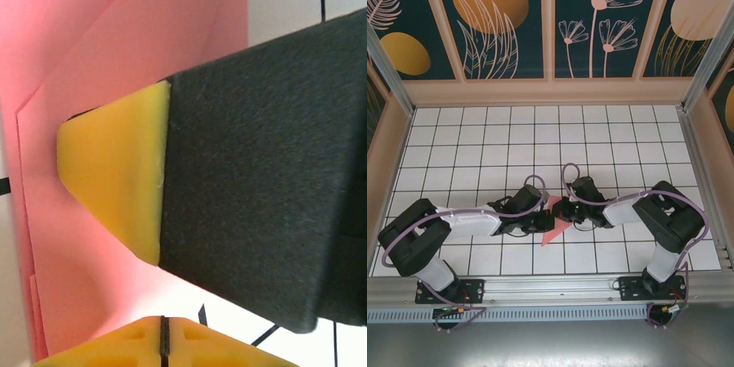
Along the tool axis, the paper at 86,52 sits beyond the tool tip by 3.4 centimetres.
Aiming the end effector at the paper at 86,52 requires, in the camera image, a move up.
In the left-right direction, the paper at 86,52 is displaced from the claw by 2.2 centimetres to the left.
